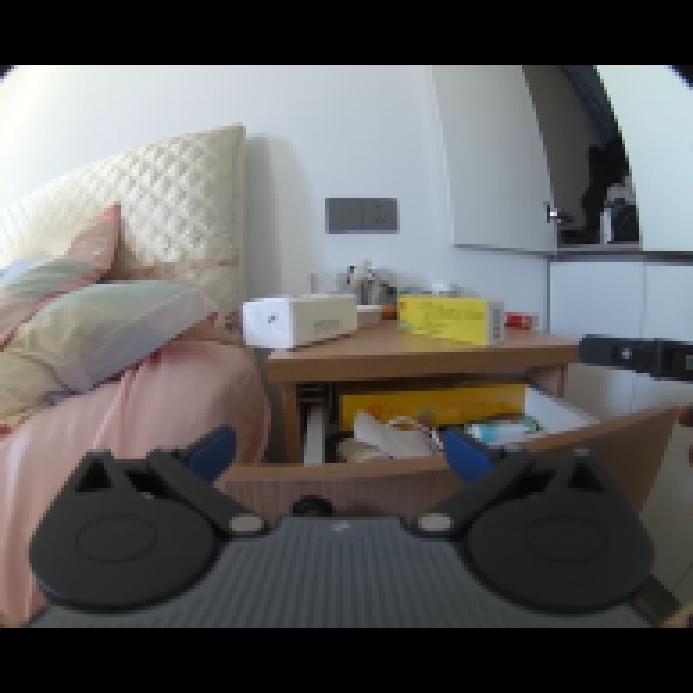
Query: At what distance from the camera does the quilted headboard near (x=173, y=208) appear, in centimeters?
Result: 55.7 cm
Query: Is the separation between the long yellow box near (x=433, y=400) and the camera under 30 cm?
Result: no
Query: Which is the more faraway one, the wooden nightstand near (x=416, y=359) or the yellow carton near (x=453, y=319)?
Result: the yellow carton
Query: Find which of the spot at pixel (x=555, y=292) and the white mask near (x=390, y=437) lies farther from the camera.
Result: the spot at pixel (x=555, y=292)
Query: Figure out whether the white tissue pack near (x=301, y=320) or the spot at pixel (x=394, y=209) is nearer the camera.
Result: the white tissue pack near (x=301, y=320)
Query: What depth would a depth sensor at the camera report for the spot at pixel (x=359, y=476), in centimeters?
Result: 16.6 cm
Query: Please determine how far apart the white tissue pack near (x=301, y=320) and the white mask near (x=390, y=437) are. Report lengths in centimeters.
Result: 16.7 cm
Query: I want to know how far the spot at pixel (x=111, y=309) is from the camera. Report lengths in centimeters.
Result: 30.9 cm
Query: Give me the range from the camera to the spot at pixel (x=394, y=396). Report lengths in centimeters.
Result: 38.3 cm
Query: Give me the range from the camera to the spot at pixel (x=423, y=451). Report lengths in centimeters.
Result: 35.9 cm
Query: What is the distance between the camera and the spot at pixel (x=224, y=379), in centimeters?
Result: 43.6 cm
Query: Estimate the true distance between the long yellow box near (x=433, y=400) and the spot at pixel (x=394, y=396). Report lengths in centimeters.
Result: 5.5 cm
